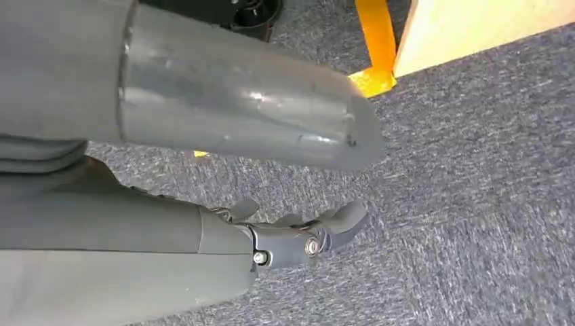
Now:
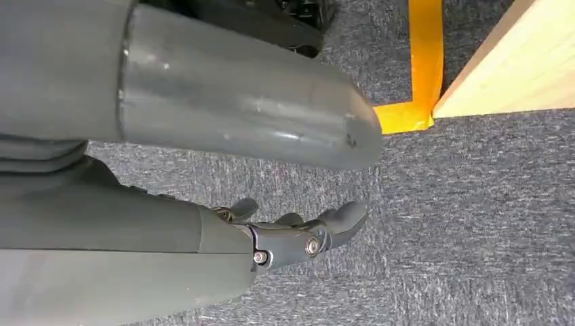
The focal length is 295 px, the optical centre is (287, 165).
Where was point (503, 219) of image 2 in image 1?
[479, 155]
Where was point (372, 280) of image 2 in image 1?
[374, 246]
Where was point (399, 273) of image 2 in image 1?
[398, 232]
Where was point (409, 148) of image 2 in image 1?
[379, 110]
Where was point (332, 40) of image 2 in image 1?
[286, 26]
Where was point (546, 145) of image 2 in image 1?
[499, 80]
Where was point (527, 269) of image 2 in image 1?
[511, 196]
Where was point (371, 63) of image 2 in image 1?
[326, 40]
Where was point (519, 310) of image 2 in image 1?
[514, 237]
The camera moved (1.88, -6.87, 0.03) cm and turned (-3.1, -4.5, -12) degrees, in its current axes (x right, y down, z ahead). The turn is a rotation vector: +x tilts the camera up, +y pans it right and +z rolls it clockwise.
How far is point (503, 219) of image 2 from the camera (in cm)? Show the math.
Match in image 1: (479, 155)
Lens distortion: small
Corrected for the turn = (479, 155) rotated by (3.1, 4.5, 12) degrees = (513, 183)
Shift in y = 183 − 219 = -36 px
Pixels from centre = 183 − 165 = 18 px
Depth = (focal length × move down − pixels from centre × move ahead) / shift = (295 × (-6.87) − 18 × 0.03) / (-36) = (-2026.65 − 0.54) / (-36) = -2027.19 / (-36) = 56.3 cm
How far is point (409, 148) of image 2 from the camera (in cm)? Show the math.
Match in image 1: (379, 110)
Lens distortion: small
Corrected for the turn = (379, 110) rotated by (3.1, 4.5, 12) degrees = (418, 115)
Shift in y = 115 − 148 = -33 px
Pixels from centre = 115 − 165 = -50 px
Depth = (focal length × move down − pixels from centre × move ahead) / shift = (295 × (-6.87) − (-50) × 0.03) / (-33) = (-2026.65 − (-1.5)) / (-33) = -2025.15 / (-33) = 61.4 cm
